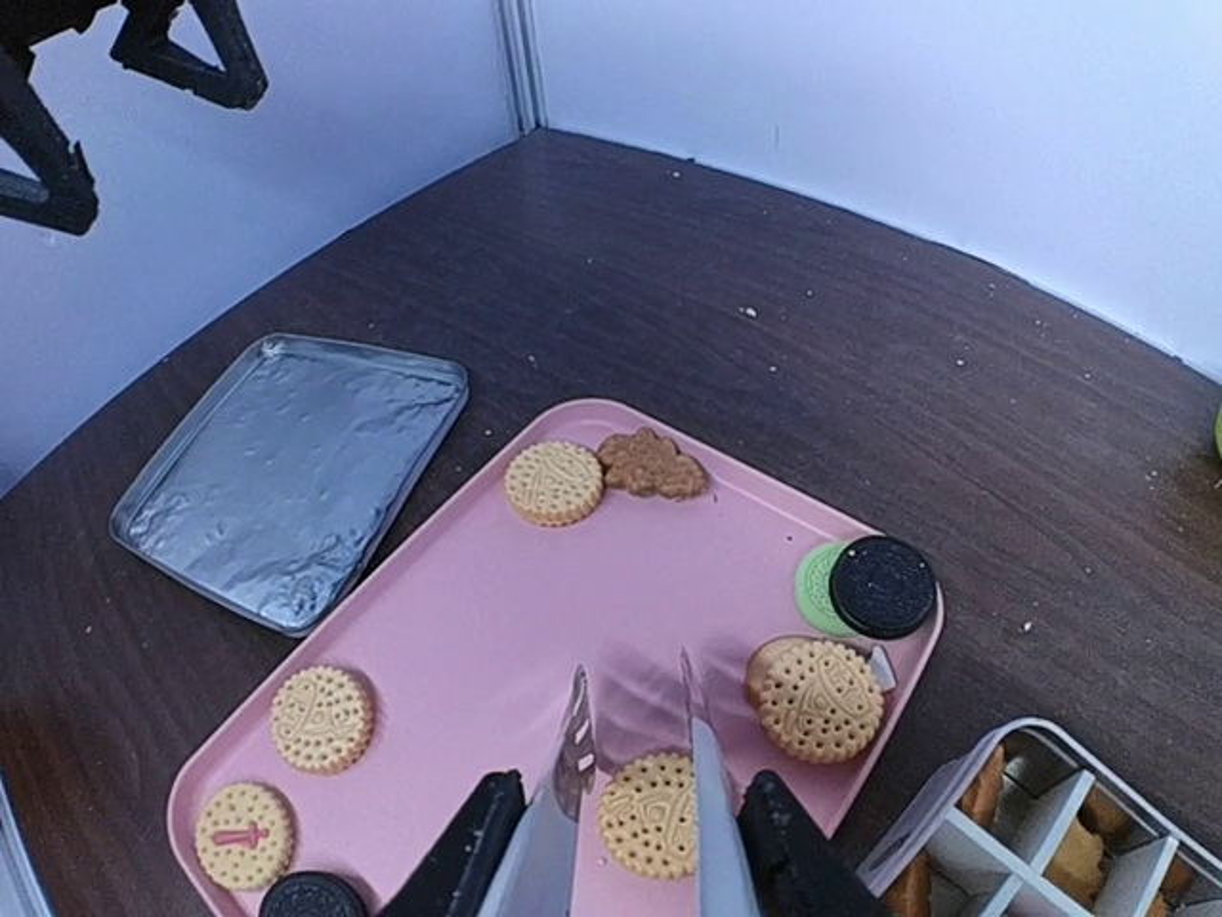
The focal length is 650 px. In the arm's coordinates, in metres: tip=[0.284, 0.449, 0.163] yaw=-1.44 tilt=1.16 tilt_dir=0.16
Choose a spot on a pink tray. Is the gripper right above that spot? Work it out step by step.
Pink tray: at (468, 631)
Going straight down, the gripper lands at: (660, 877)
Error right in the image ≈ -0.079 m
Error up in the image ≈ 0.104 m
Image right, in the arm's axes = (cos(yaw), sin(yaw)) = (cos(-1.44), sin(-1.44)) = (0.130, -0.991)
Image up, in the arm's axes = (-sin(yaw), cos(yaw)) = (0.991, 0.130)
Move = error right × image right + error up × image up = -0.079 × (0.130, -0.991) + 0.104 × (0.991, 0.130) = (0.093, 0.092) m
Goal = tip + move = (0.284, 0.449) + (0.093, 0.092) = (0.377, 0.541) m
Length of the move = √(0.093² + 0.092²) = 0.131 m
Lined up (within 0.02 m)? 0.131 ≥ 0.02, so no
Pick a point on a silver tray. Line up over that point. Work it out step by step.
Silver tray: at (264, 505)
Going straight down, the gripper lands at: (660, 877)
Error right in the image ≈ -0.212 m
Error up in the image ≈ 0.178 m
Image right, in the arm's axes = (cos(yaw), sin(yaw)) = (cos(-1.44), sin(-1.44)) = (0.130, -0.991)
Image up, in the arm's axes = (-sin(yaw), cos(yaw)) = (0.991, 0.130)
Move = error right × image right + error up × image up = -0.212 × (0.130, -0.991) + 0.178 × (0.991, 0.130) = (0.149, 0.233) m
Goal = tip + move = (0.284, 0.449) + (0.149, 0.233) = (0.433, 0.682) m
Length of the move = √(0.149² + 0.233²) = 0.277 m
Already lined up (within 0.02 m)? 0.277 ≥ 0.02, so no
